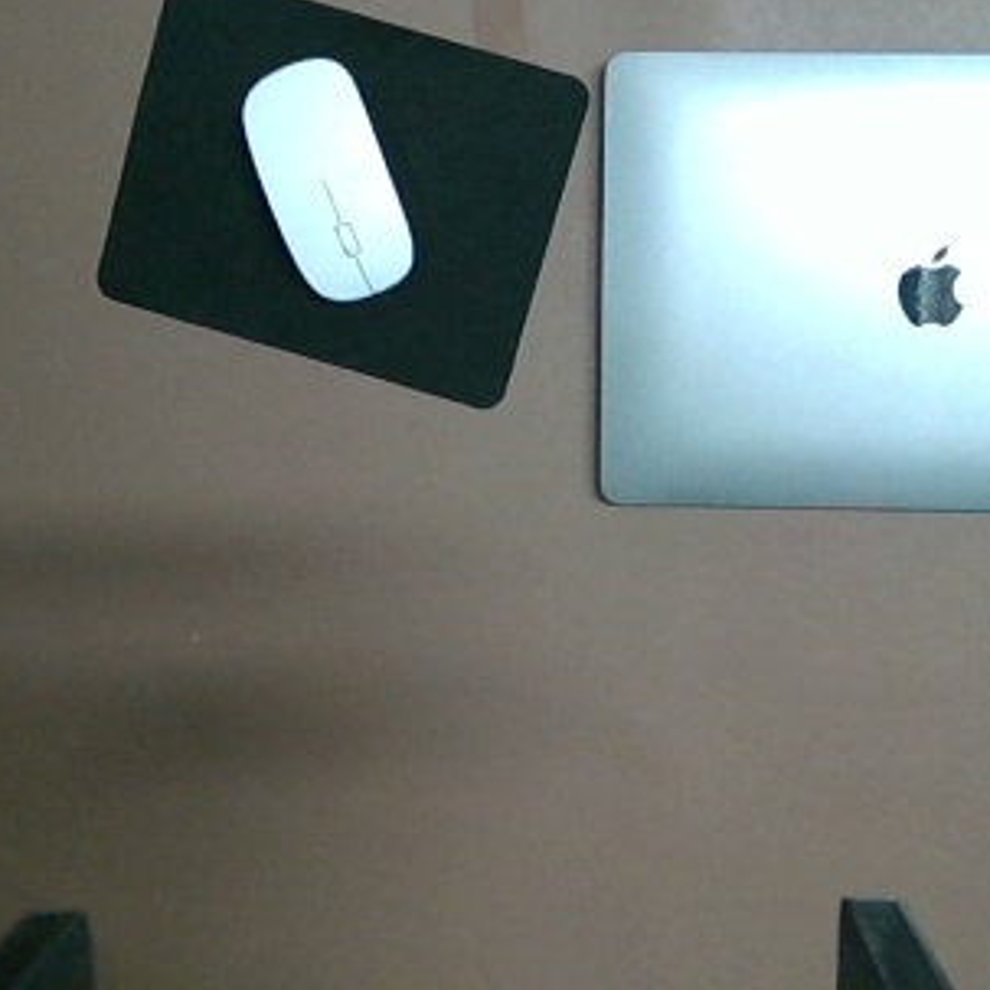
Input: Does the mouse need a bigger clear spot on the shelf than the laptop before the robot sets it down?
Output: no
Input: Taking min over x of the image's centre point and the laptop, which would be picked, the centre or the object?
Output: the centre
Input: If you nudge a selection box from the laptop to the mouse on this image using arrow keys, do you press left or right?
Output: left
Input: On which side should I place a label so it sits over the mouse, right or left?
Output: left
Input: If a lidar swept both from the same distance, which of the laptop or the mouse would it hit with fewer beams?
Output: the mouse
